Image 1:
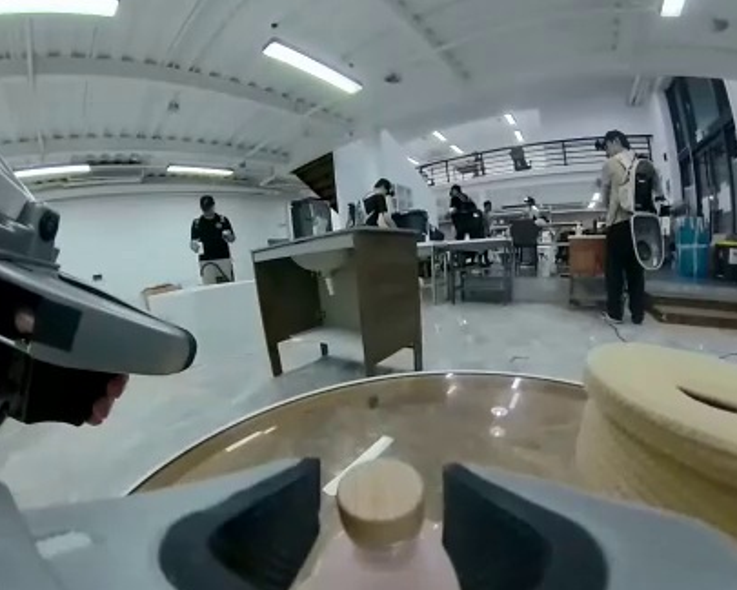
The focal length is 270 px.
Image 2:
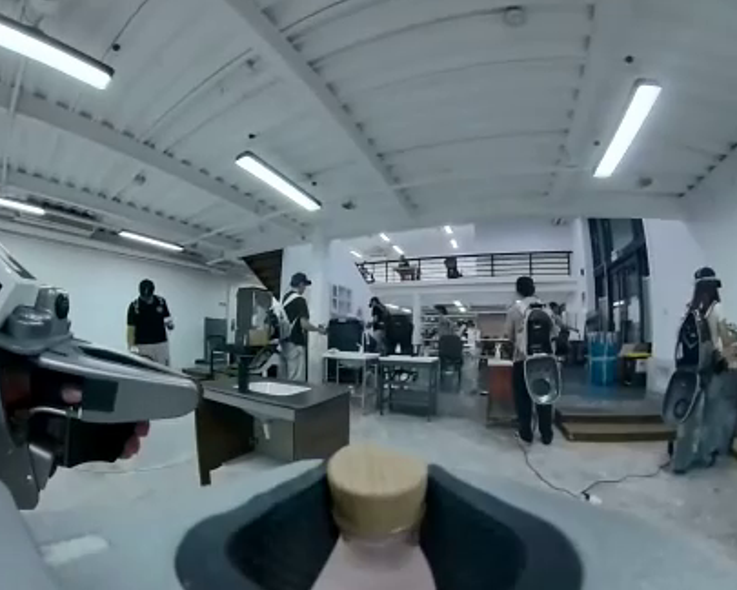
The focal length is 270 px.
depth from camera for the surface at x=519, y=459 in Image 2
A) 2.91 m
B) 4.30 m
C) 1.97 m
C) 1.97 m
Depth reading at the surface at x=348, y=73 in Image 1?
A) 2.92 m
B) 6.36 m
A) 2.92 m
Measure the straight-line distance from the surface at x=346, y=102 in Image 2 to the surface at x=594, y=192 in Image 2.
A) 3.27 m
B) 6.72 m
A) 3.27 m
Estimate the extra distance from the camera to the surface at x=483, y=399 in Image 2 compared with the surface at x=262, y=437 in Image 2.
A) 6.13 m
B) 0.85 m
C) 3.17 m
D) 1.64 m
D) 1.64 m
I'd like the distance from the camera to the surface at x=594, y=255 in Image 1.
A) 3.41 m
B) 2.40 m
B) 2.40 m
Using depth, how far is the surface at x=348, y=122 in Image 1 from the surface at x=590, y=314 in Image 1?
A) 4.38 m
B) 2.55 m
A) 4.38 m
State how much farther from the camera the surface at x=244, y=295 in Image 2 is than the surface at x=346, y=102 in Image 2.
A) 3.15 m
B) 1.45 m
A) 3.15 m
